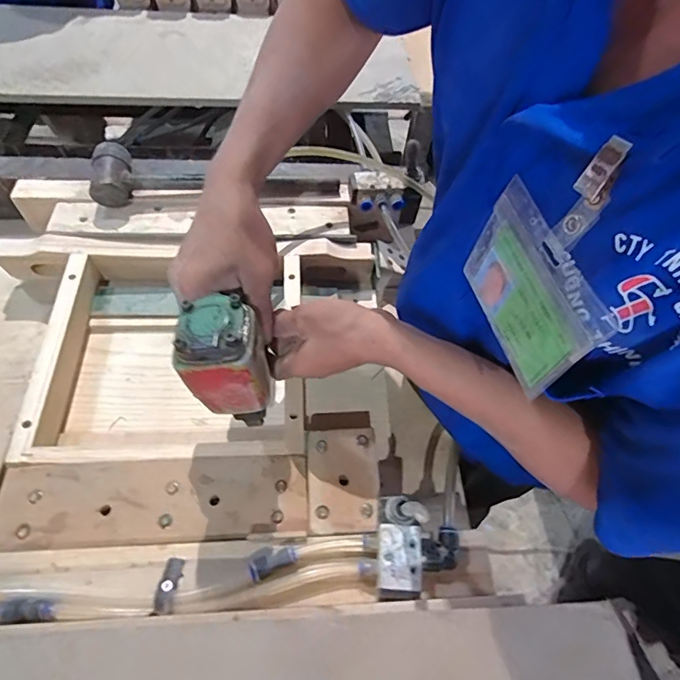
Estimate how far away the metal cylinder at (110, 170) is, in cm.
61.3
